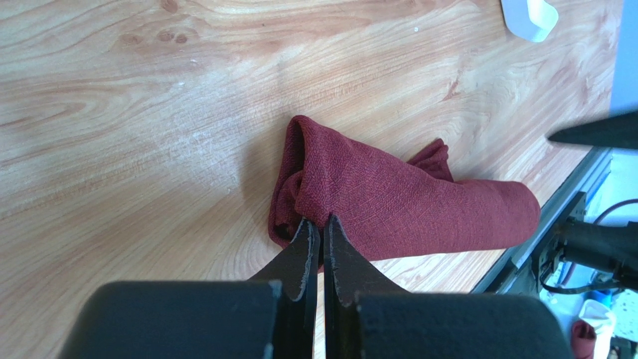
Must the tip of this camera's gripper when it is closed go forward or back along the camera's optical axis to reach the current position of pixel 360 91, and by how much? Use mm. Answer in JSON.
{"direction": "forward", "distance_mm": 31}

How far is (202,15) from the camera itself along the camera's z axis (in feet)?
0.398

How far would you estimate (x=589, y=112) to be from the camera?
0.496 meters

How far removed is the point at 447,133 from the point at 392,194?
103 millimetres

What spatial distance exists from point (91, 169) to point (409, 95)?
0.175 m

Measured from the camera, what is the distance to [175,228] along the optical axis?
129mm

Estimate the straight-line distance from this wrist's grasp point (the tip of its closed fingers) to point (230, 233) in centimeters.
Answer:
4.1

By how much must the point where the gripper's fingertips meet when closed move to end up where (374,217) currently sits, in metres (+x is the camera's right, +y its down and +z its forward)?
(0.026, -0.002, 0.014)

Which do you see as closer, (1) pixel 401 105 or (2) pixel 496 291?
(1) pixel 401 105

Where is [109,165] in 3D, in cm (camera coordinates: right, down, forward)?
(-7.4, -0.6, 11.1)

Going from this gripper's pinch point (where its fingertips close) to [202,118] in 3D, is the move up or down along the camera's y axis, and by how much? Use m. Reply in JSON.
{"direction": "up", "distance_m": 0.044}

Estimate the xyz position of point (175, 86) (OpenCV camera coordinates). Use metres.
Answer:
(-0.055, -0.036, 0.120)

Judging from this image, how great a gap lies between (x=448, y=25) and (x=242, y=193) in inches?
7.24

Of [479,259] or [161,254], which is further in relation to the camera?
[479,259]

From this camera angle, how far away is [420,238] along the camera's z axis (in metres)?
0.188

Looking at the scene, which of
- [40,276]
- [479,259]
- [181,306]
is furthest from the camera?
[479,259]

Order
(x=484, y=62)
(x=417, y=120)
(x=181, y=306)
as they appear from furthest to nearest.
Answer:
(x=484, y=62) → (x=417, y=120) → (x=181, y=306)

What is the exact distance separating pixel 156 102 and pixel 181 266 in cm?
6.5

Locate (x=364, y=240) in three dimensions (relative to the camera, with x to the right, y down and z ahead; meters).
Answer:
(0.020, 0.029, 0.163)

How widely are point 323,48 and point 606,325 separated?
0.860 metres

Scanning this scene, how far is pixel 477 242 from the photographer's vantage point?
0.228 m

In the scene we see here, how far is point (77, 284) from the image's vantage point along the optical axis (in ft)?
0.363

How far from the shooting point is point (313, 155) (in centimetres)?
14.2

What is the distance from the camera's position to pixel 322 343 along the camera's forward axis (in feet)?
0.218

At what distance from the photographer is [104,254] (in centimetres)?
11.4

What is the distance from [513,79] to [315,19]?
23.6 centimetres
